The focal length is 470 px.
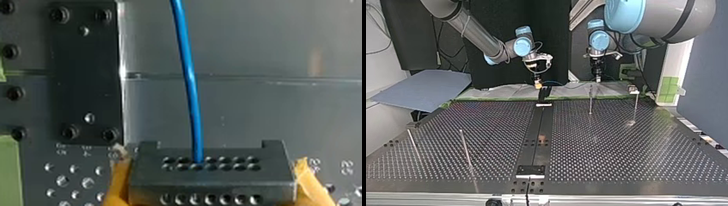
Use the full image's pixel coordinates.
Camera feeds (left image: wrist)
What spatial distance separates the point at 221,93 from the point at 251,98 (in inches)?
0.78

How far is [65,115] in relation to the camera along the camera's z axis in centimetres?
33.7

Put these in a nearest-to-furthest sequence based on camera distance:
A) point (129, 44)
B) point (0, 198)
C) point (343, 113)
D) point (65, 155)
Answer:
point (343, 113) < point (129, 44) < point (65, 155) < point (0, 198)

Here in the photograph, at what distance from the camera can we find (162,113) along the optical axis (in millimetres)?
322

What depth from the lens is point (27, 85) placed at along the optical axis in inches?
13.51

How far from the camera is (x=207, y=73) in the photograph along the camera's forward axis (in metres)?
0.307

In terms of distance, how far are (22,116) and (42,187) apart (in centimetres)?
5.5

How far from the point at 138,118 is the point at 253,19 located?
103 millimetres

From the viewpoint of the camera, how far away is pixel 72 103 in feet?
1.094

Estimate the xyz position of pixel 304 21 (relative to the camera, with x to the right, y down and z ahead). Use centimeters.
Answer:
(7.5, -4.9, 28.4)

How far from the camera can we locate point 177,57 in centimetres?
31.0

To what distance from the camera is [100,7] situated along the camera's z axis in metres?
0.311

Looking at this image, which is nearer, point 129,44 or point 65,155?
point 129,44

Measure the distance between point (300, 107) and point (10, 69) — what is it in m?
0.205

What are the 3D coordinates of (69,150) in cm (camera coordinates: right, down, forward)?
(-8.1, 3.4, 34.6)

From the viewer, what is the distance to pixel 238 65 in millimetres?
301

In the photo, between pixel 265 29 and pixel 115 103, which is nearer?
pixel 265 29
